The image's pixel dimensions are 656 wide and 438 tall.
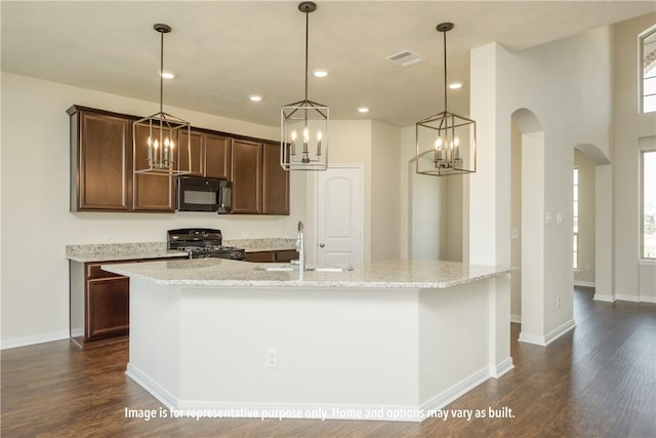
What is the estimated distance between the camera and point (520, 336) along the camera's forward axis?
14.2ft

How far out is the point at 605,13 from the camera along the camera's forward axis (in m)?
2.94

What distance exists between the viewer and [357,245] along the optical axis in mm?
6145

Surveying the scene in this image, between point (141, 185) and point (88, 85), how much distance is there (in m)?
1.17

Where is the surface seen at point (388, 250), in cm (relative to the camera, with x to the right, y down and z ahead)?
(95, 49, 651)

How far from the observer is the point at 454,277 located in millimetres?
2623

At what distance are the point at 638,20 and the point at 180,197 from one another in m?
7.20

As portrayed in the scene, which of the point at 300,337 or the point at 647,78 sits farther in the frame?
the point at 647,78

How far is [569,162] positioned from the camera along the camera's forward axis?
471 cm

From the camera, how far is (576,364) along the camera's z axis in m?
3.58

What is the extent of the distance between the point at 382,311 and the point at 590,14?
8.36 ft

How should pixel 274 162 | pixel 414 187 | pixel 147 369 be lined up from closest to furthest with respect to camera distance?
pixel 147 369 < pixel 274 162 < pixel 414 187

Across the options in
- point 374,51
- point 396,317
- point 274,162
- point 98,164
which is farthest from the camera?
point 274,162

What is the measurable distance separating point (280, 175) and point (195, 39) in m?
2.96

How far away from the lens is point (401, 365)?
2609 millimetres

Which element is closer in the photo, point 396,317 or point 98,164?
point 396,317

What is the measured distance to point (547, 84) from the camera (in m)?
4.30

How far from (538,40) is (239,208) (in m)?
3.95

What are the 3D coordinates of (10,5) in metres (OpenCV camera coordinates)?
(-2.15, -1.45, 2.84)

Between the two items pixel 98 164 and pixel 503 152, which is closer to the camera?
pixel 503 152

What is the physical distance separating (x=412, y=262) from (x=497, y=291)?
704 mm

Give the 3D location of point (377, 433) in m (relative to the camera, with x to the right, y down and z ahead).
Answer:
(0.29, 1.24, 2.42)

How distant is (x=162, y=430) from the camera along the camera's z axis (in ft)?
8.06
